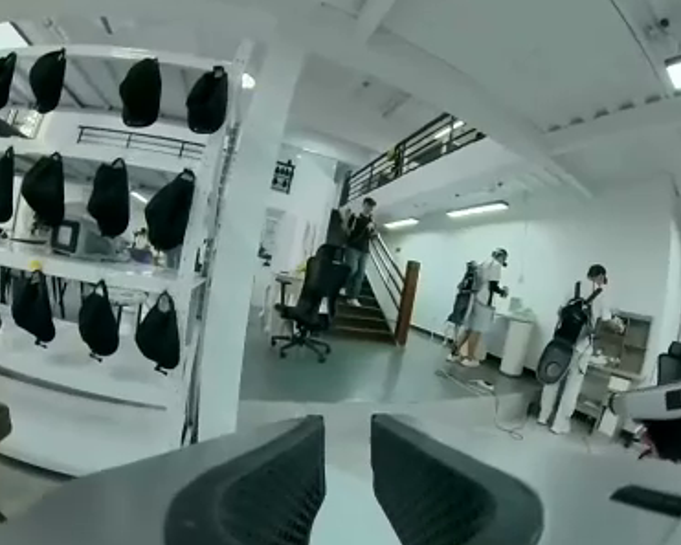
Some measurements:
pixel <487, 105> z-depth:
1.92 m
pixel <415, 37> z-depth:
1.56 m
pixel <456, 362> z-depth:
3.29 m
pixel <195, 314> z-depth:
1.41 m
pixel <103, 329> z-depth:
0.74 m
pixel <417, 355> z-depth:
3.41 m
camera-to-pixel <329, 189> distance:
3.54 m
